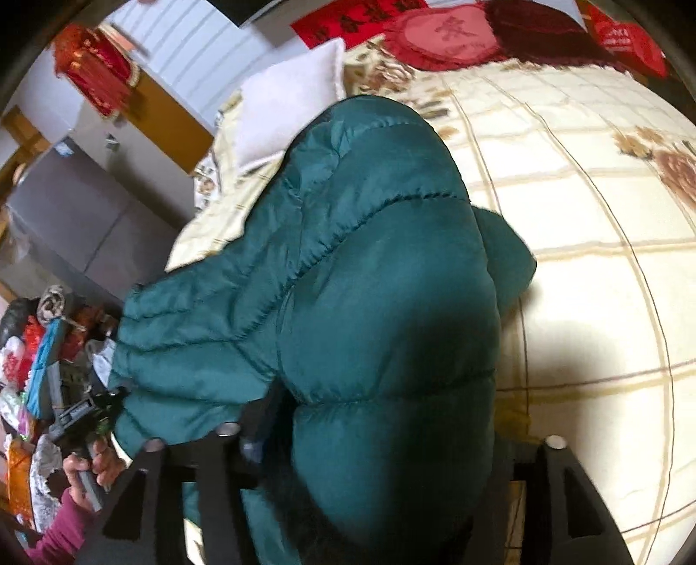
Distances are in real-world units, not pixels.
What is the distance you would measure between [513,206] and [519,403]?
16.3cm

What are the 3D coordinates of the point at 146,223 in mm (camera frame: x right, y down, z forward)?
(-1128, -474, 1115)

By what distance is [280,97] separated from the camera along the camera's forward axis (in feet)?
1.869

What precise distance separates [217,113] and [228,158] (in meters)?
0.289

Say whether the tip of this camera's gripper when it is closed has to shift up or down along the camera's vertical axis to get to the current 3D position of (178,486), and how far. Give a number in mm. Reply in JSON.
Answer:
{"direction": "down", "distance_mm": 18}

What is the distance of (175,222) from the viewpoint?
1493mm

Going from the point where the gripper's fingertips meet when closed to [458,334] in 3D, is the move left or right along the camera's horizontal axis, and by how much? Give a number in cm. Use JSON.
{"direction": "right", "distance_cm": 2.7}

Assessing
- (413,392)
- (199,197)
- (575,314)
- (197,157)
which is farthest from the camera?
(197,157)

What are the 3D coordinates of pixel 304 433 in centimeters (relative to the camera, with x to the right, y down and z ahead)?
(-1.4, 3.9, 7.7)

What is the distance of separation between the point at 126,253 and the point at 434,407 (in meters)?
1.545

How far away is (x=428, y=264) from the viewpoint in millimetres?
72

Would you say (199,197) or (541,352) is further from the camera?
(199,197)

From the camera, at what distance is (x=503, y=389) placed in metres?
0.136

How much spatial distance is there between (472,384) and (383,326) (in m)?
0.029

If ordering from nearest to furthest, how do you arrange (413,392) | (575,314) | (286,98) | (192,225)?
(413,392) < (575,314) < (286,98) < (192,225)

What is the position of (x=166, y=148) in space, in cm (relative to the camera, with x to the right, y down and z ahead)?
(-101.0, -88.2, 101.4)

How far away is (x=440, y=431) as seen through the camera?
0.194 feet

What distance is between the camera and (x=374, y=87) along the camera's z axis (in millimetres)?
625

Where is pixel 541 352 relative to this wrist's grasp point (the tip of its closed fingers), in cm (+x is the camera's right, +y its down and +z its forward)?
(11.5, -1.0, 0.2)

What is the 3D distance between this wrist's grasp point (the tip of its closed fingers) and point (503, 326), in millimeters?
104

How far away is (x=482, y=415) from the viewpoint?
2.45 inches

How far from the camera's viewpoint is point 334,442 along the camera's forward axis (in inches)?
2.66

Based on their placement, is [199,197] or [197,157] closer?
[199,197]

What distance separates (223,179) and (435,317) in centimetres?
106.3

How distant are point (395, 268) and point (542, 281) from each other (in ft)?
0.464

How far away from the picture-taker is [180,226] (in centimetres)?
151.7

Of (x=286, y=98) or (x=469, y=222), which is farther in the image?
(x=286, y=98)
